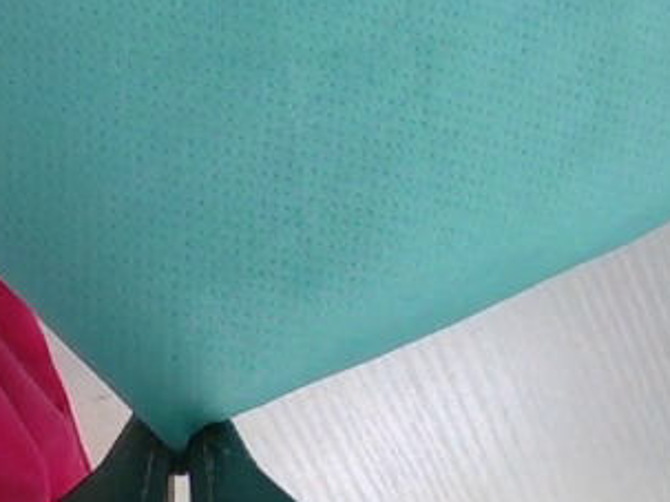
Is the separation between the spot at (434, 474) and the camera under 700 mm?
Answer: yes
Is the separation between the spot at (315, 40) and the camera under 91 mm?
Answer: no
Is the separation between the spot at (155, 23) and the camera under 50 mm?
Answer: no
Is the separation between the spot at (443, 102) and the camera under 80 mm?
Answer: no
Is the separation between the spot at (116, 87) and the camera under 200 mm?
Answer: yes
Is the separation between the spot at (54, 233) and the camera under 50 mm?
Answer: no
